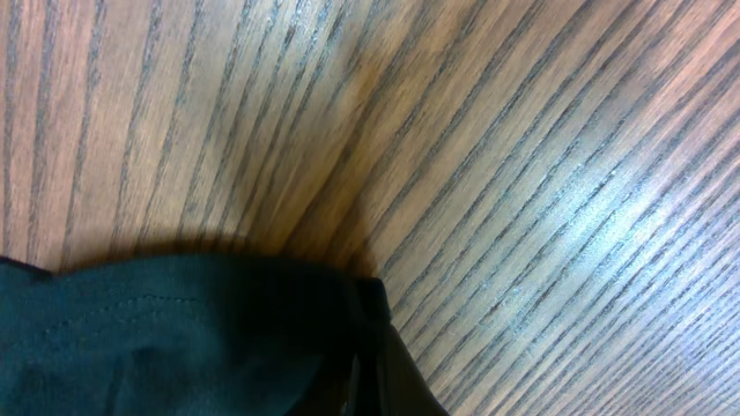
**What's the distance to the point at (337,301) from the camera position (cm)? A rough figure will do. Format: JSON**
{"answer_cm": 10}

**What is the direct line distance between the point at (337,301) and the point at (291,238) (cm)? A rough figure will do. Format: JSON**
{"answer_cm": 2}

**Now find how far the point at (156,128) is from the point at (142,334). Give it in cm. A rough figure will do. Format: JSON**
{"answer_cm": 6}

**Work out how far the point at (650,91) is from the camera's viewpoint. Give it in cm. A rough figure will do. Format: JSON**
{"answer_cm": 8}

